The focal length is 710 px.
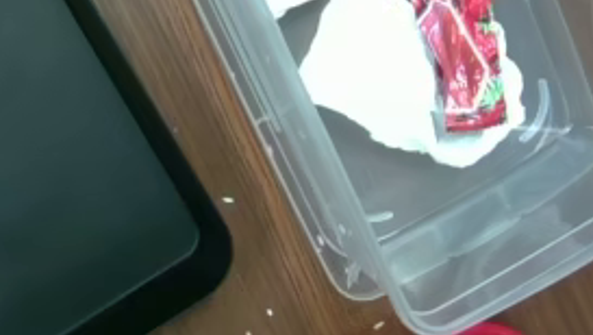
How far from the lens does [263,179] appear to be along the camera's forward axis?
1.259 feet

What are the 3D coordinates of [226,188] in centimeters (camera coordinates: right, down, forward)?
(-3.8, 1.1, 37.8)

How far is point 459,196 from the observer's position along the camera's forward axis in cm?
41.5

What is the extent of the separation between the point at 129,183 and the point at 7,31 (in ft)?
0.319

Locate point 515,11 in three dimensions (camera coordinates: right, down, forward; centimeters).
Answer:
(12.6, -9.0, 41.2)

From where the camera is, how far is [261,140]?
381mm

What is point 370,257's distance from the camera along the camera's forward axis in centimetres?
30.0

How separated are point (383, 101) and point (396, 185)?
0.054 m

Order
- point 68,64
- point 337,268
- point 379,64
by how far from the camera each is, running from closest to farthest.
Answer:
1. point 68,64
2. point 379,64
3. point 337,268

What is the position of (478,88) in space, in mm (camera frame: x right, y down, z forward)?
(95, -42, 378)

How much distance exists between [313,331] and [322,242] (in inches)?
2.01

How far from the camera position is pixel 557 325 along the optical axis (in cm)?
45.2

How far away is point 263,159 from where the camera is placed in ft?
1.255

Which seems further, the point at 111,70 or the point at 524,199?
the point at 524,199

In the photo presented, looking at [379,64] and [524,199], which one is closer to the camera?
[379,64]

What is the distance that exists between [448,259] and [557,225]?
2.55 inches

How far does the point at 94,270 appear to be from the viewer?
1.187 ft

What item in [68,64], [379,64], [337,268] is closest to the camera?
[68,64]

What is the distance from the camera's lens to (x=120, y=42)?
13.88 inches

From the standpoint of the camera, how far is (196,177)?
368 millimetres

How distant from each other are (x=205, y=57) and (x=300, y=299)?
0.470ft

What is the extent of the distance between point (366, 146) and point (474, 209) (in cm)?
7.8

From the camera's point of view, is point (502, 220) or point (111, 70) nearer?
point (111, 70)
